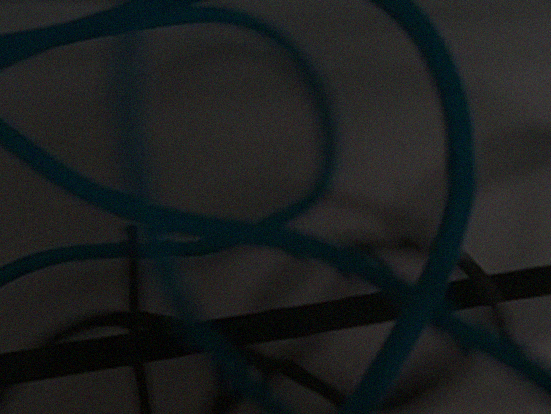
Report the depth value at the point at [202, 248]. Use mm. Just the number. 94
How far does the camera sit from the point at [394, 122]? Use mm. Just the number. 100
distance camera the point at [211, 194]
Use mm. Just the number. 95
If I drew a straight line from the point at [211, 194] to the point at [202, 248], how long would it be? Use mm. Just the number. 7
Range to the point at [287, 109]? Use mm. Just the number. 98
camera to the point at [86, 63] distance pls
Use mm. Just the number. 95
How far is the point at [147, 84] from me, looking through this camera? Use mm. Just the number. 95
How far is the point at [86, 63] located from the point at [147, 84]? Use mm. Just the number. 8
